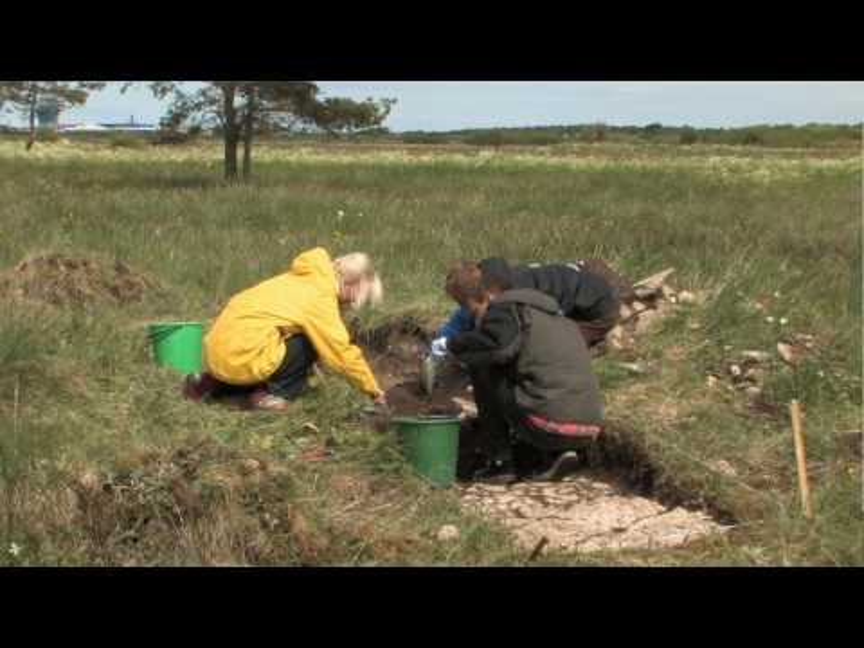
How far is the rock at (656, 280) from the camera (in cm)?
704.5
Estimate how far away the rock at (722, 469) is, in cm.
460.2
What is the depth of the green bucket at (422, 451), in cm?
459.0
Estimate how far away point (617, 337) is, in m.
6.41
